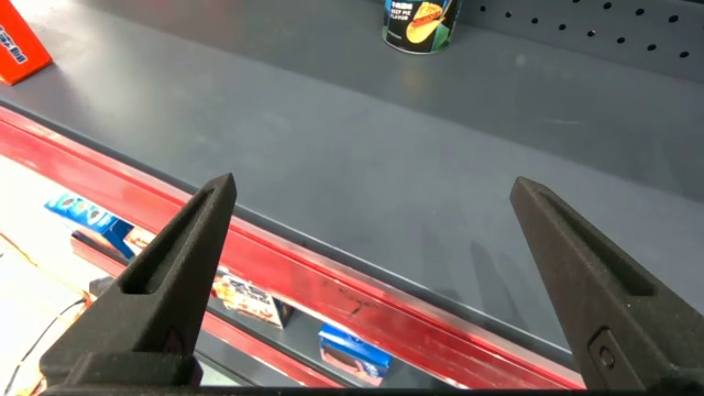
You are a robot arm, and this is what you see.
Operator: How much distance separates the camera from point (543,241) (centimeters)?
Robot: 10.7 centimeters
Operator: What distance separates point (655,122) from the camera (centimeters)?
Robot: 30.3 centimeters
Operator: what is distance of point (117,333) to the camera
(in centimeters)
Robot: 6.7 centimeters
